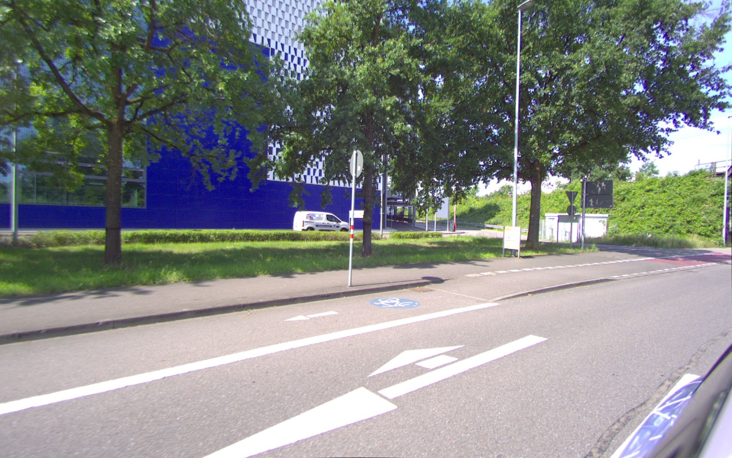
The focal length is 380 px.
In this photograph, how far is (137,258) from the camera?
13.3 metres

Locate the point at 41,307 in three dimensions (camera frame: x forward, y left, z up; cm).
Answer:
(589, 498, -124)

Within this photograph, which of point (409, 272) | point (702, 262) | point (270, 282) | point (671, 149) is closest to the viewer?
point (270, 282)

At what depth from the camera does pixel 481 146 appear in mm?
19093

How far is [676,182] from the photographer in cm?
3705

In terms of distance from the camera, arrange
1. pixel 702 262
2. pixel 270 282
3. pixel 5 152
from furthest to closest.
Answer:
1. pixel 702 262
2. pixel 5 152
3. pixel 270 282

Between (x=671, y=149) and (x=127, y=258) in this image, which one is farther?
(x=671, y=149)

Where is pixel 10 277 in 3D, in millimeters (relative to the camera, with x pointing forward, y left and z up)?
(8243, 7642, -1106)

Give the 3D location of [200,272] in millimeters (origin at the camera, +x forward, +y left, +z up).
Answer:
(8994, 3820, -1093)

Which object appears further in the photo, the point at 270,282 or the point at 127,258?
the point at 127,258

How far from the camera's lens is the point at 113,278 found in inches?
309

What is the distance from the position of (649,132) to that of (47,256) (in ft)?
88.2

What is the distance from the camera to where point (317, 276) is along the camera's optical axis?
9.47 metres

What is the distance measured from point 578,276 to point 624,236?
960 inches

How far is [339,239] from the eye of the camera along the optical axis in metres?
24.2

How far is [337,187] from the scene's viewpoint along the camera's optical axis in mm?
41609

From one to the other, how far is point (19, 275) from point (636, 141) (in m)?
24.5

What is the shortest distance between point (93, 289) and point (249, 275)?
3.14 metres

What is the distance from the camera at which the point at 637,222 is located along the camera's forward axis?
113ft

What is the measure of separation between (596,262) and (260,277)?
1314 cm

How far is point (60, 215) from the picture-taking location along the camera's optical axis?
2650 cm

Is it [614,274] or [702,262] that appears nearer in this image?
[614,274]

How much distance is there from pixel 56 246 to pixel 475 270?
1631cm
